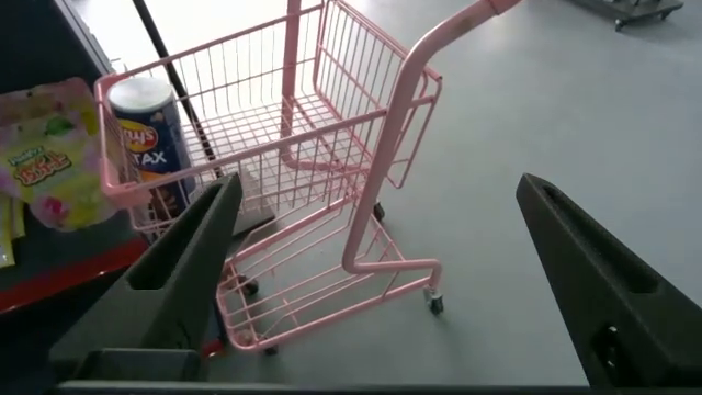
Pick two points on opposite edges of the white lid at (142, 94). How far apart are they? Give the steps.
True span ≈ 6.8 cm
Endpoints: (108, 94), (171, 94)
Span in pixels = 171 − 108 = 63 px
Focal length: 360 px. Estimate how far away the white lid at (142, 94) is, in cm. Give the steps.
Distance = focal length × true span / span in pixels = 360 × 6.8 / 63 = 38.9 cm
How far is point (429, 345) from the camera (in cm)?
102.1
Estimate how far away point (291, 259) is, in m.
1.197
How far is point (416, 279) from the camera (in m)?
1.147
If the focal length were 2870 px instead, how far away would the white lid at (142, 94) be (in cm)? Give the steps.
Distance = focal length × true span / span in pixels = 2870 × 6.8 / 63 = 309.8 cm
